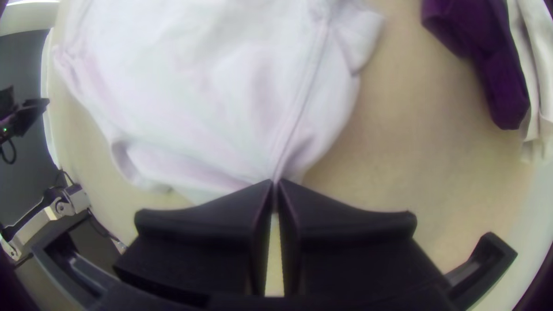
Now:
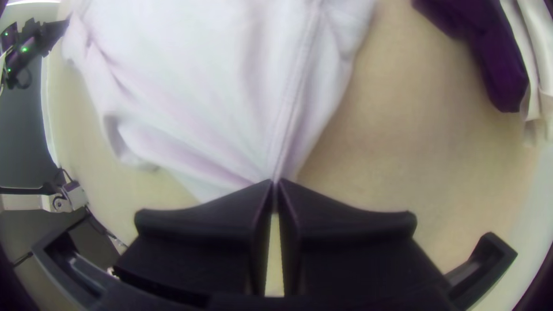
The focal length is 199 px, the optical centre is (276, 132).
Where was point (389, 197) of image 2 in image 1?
[390, 204]
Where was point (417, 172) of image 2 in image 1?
[417, 181]
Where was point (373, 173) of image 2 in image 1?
[376, 182]
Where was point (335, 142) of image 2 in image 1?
[342, 153]
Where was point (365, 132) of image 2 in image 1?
[370, 144]
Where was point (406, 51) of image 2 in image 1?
[413, 68]
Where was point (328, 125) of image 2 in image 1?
[336, 137]
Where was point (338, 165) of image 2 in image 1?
[344, 174]
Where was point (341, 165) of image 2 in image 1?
[347, 174]
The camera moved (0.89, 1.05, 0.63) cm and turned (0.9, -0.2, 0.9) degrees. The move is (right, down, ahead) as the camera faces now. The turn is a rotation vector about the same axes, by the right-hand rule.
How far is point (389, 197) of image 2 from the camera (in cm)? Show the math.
Same point in image 1: (390, 204)
Lens distortion: too large to triangulate
Estimated depth ≈ 13.9 cm
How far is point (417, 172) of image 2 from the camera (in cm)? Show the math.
Same point in image 1: (417, 181)
Lens distortion: too large to triangulate
Estimated depth ≈ 12.8 cm
